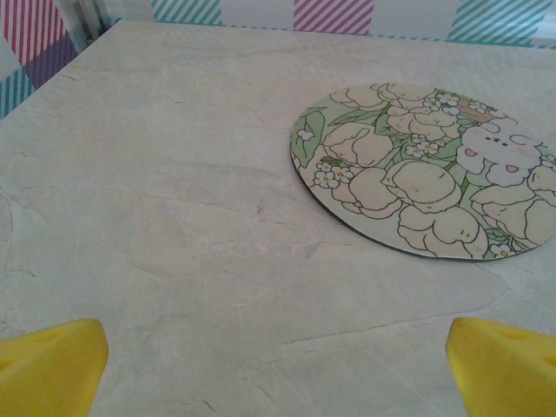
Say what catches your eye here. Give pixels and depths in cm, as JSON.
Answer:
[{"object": "floral coaster", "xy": [426, 170], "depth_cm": 22.6}]

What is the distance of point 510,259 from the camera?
182 millimetres

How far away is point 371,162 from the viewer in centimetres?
23.2

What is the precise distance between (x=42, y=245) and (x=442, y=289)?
21.7cm

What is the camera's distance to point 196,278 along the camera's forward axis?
176mm

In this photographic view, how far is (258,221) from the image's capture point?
200 millimetres

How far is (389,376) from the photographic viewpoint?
145 millimetres

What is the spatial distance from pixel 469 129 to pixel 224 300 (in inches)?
8.61

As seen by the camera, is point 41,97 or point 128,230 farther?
point 41,97

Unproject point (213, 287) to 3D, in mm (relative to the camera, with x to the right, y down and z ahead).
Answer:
(-30, 39, 173)

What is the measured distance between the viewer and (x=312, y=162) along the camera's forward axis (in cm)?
23.2

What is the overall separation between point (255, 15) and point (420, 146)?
27.0 centimetres

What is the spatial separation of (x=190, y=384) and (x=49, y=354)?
0.084 metres

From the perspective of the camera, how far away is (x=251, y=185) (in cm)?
22.0

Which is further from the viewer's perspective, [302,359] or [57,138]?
[57,138]

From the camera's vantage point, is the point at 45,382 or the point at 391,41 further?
the point at 391,41

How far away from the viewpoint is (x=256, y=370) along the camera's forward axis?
147 millimetres

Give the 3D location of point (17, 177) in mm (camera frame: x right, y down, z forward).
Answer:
(-171, -21, 227)
